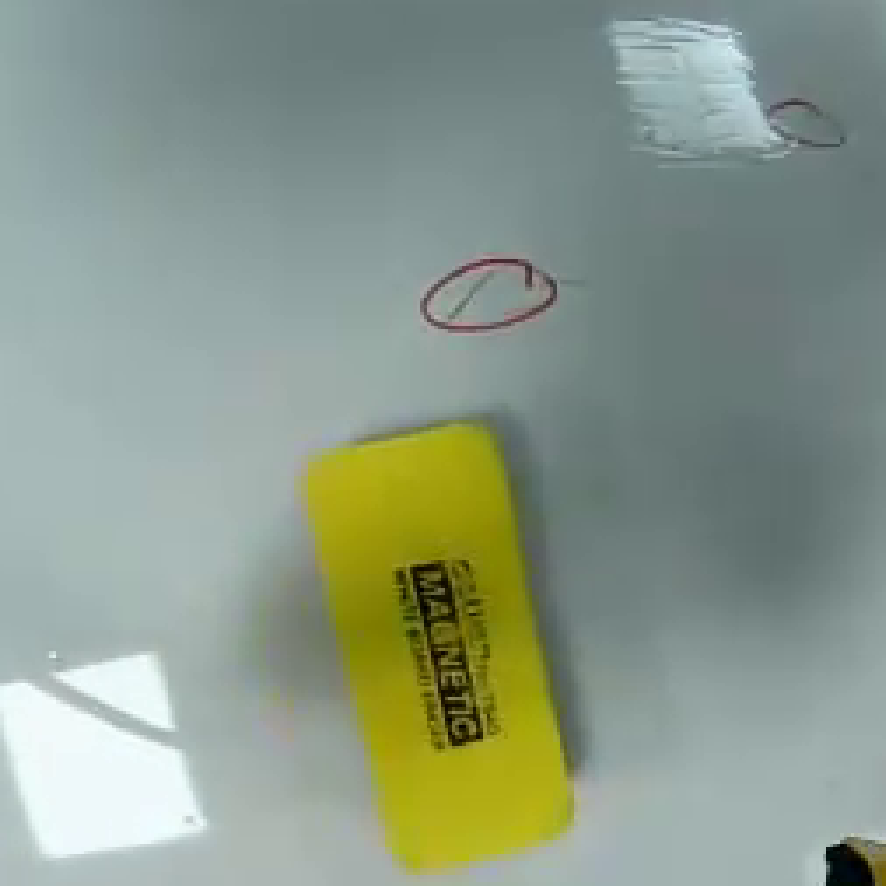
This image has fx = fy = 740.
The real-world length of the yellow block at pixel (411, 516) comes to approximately 4.2 inches.
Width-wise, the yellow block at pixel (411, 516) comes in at 1.8 inches.
